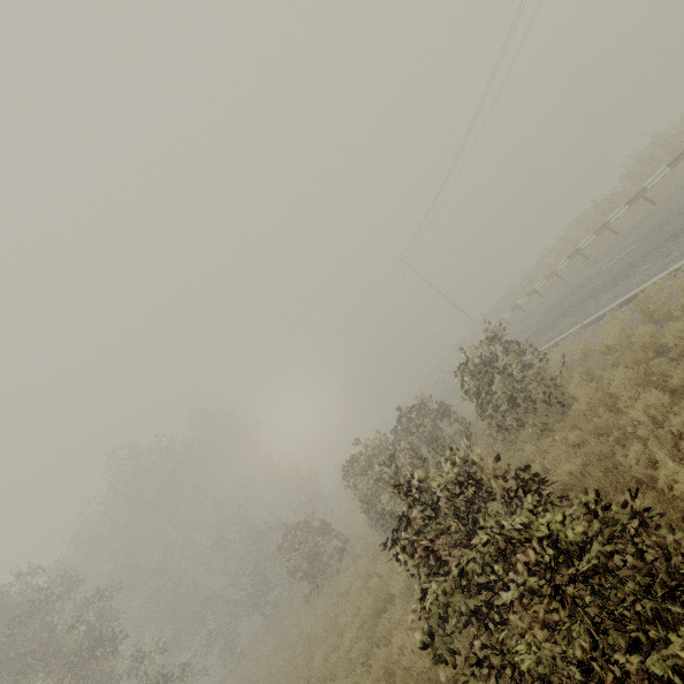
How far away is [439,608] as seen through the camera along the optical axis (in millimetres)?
4534

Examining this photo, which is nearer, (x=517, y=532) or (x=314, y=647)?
(x=517, y=532)

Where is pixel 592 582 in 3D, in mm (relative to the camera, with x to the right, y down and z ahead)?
(2089, 2009, 2981)

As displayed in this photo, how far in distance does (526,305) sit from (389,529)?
19.7 m

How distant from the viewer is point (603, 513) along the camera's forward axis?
3165 millimetres

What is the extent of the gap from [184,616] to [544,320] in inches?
1063

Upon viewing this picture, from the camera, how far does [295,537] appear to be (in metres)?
20.1

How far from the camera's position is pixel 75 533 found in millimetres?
27418

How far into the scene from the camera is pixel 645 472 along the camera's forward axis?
5412 millimetres

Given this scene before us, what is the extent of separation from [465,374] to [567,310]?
771cm

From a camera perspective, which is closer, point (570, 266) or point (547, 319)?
point (547, 319)

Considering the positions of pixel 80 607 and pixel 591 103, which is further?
pixel 591 103

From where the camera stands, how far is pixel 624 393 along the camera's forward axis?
690cm

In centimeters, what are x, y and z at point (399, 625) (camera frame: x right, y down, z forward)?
(133, 663, 842)

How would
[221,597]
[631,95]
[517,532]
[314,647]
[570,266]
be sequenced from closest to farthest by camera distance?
[517,532], [314,647], [570,266], [221,597], [631,95]

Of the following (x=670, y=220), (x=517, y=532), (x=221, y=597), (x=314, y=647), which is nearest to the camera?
(x=517, y=532)

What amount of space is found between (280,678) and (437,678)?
39.0 feet

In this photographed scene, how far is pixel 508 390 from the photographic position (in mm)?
9547

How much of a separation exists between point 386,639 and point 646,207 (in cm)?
1992

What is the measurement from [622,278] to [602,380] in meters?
5.34
